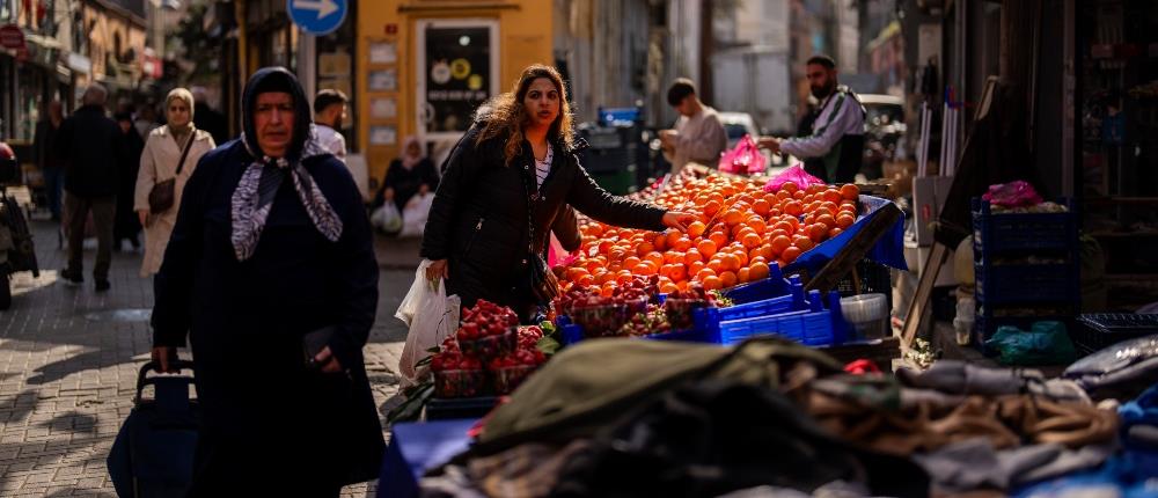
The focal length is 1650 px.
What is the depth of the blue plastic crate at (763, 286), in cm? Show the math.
Endpoints: (723, 295), (799, 281)
Actual span ≈ 32.9 cm
Span in pixels = sqrt((799 - 723)^2 + (295 - 281)^2) = 77 px
Depth = focal length * actual span / span in pixels = 1650 * 32.9 / 77 = 705.0 cm
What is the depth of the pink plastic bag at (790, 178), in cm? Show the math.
Endpoints: (764, 190), (815, 176)
Actual span ≈ 28.3 cm
Span in pixels = sqrt((815 - 764)^2 + (190 - 176)^2) = 53 px
Depth = focal length * actual span / span in pixels = 1650 * 28.3 / 53 = 881.0 cm
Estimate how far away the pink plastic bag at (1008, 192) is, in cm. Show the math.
Endpoints: (981, 198), (1037, 191)
Actual span ≈ 31.3 cm
Span in pixels = sqrt((1037 - 981)^2 + (198 - 191)^2) = 56 px
Depth = focal length * actual span / span in pixels = 1650 * 31.3 / 56 = 922.2 cm
